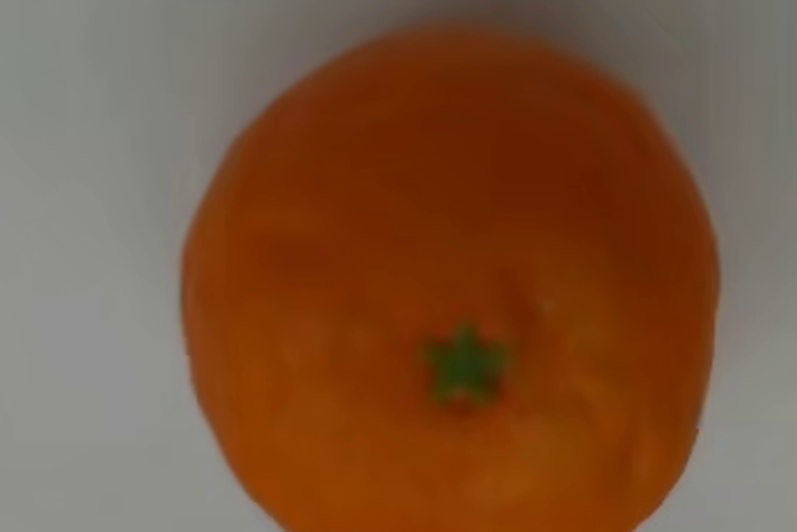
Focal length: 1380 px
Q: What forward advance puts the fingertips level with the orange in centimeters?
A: 4.6 cm.
